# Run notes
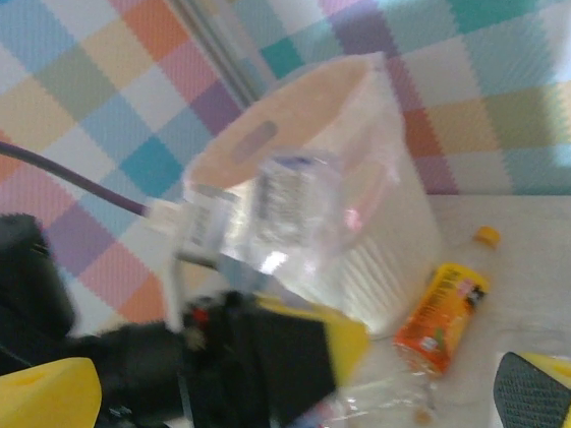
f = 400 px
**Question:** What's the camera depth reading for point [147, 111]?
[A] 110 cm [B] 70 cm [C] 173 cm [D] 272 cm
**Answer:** [B]

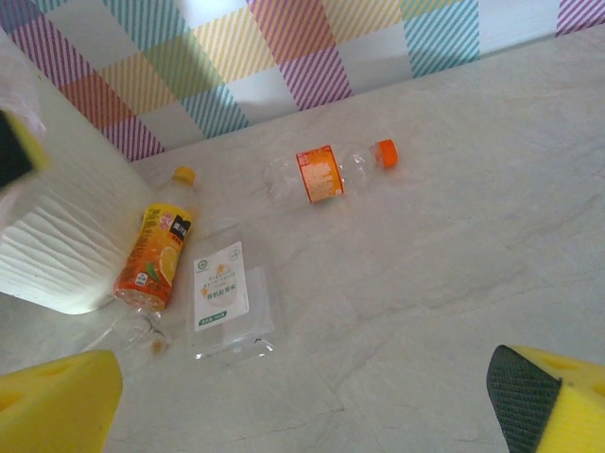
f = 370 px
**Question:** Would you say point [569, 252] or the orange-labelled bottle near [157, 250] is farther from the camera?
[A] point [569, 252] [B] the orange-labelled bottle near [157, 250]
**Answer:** [B]

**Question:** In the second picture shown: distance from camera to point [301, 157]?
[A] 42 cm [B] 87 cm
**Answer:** [A]

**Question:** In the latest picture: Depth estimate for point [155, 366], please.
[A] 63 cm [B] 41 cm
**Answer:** [B]

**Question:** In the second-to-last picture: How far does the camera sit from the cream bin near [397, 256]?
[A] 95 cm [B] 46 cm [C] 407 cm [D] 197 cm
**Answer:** [B]

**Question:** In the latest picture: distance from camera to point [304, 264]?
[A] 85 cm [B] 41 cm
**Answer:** [B]

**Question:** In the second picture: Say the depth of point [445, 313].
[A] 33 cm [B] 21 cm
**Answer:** [A]

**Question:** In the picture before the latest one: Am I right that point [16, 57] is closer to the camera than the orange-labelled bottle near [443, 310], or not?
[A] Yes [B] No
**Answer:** [B]

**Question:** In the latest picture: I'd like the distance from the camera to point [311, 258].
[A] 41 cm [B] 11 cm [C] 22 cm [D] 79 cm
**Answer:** [A]

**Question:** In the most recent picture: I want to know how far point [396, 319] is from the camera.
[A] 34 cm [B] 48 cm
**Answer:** [A]

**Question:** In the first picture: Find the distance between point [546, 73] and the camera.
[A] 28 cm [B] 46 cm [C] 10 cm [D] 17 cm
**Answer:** [B]

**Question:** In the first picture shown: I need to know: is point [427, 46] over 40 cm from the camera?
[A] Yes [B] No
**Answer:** [A]

